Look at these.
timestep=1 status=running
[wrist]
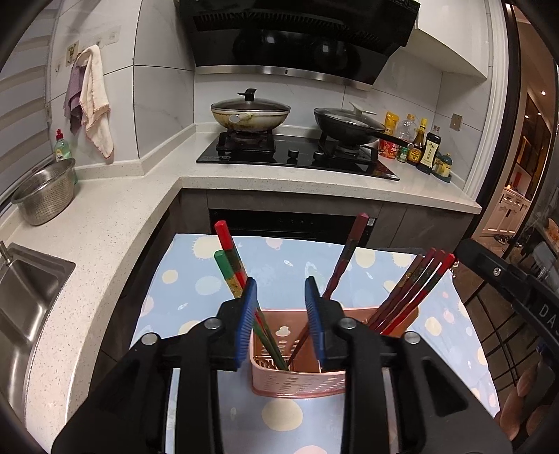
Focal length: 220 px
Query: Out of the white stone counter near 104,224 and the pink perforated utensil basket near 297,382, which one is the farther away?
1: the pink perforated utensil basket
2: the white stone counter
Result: 2
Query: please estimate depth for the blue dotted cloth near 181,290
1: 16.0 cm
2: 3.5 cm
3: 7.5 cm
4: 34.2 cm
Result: 4
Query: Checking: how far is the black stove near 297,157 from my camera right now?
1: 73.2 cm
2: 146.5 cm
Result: 1
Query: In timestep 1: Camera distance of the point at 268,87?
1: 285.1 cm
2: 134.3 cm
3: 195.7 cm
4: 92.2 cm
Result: 4
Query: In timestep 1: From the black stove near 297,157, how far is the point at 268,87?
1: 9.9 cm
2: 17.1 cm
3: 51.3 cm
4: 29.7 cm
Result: 3
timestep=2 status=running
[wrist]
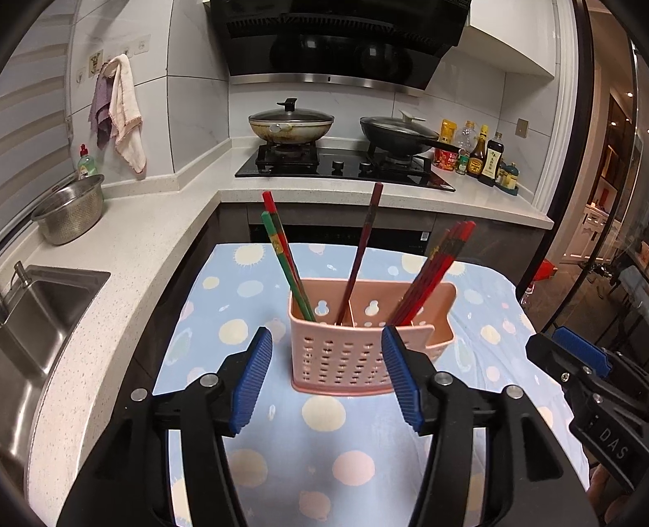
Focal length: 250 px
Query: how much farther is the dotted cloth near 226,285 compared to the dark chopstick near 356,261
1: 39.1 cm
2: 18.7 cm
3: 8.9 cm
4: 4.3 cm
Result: 2
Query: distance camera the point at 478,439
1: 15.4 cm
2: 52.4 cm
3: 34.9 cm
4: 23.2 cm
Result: 4
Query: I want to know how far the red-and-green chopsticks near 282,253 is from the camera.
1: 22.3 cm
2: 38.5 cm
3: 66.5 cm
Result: 1
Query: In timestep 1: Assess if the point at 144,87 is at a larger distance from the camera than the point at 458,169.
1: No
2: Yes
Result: 1
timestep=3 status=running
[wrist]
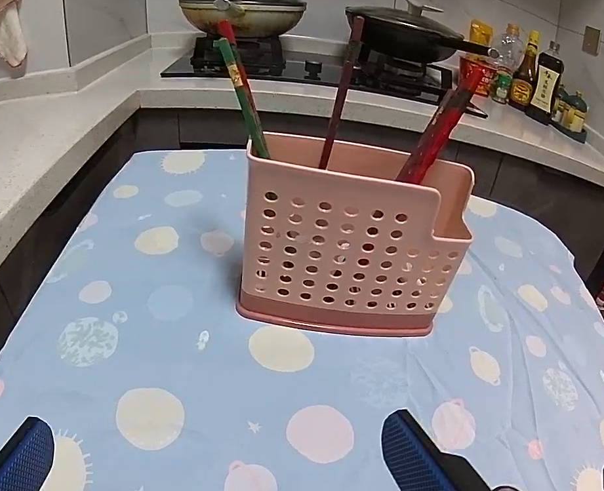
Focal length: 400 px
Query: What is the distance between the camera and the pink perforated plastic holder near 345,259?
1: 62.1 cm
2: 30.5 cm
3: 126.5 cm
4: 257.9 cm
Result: 2
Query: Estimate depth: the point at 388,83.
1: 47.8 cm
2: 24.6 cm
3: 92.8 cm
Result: 3
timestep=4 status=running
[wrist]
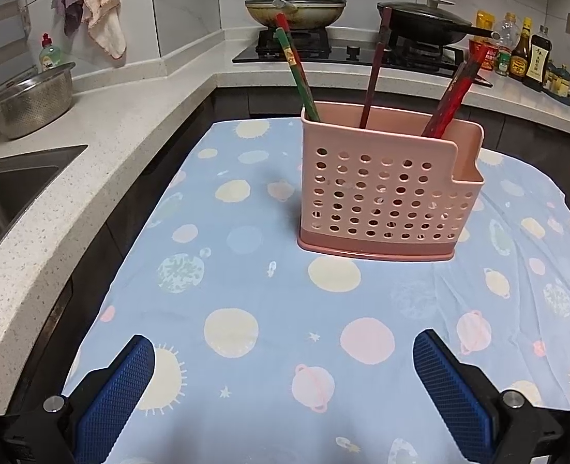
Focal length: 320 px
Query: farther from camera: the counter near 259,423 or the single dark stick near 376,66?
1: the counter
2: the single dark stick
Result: 2
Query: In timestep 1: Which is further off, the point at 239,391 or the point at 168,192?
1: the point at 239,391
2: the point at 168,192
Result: 2
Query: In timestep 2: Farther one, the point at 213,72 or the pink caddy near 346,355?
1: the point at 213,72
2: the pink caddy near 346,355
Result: 1
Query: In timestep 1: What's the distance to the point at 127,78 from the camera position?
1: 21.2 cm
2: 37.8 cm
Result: 2
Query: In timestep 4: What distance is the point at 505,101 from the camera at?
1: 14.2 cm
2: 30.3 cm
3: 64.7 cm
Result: 3
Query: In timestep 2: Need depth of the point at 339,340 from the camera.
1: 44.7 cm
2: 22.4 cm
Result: 2
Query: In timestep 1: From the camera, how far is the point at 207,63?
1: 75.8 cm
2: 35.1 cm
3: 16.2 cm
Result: 1
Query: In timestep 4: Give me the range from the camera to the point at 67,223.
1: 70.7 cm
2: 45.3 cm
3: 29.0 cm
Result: 3
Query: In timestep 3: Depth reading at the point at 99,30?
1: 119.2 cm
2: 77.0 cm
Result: 2
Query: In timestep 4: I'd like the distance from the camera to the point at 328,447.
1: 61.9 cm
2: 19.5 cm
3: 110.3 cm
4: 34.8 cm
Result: 2
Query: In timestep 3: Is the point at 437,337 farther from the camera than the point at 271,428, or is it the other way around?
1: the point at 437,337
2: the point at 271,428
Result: 1
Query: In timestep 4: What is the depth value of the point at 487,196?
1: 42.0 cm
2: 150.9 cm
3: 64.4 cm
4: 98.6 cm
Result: 1
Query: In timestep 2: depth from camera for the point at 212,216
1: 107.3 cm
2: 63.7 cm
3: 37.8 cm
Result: 2
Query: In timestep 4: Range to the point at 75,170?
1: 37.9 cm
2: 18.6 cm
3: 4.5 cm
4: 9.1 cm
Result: 1
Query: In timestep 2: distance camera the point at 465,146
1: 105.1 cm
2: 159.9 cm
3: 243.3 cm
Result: 1
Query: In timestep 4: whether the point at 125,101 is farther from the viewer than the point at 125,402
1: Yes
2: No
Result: 1
